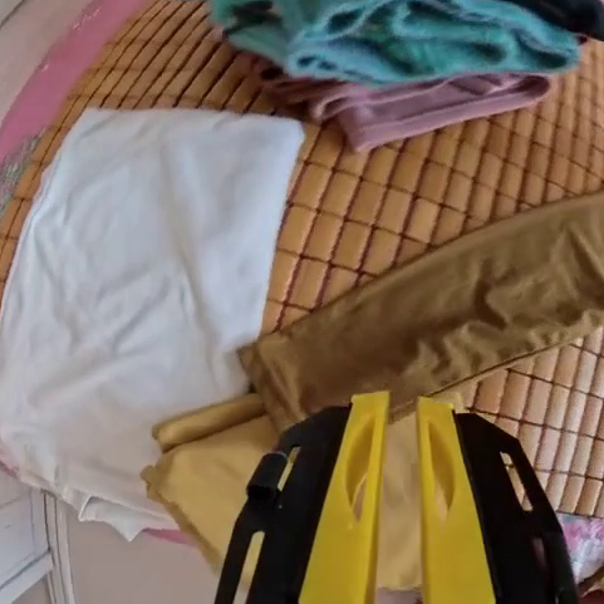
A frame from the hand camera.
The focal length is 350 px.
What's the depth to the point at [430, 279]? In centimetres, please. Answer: ~24.6cm
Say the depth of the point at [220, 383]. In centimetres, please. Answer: ~22.8cm
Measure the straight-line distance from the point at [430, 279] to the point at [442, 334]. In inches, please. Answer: ~1.7in
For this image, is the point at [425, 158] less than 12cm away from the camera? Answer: nope
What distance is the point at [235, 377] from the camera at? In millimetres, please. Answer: ~230mm
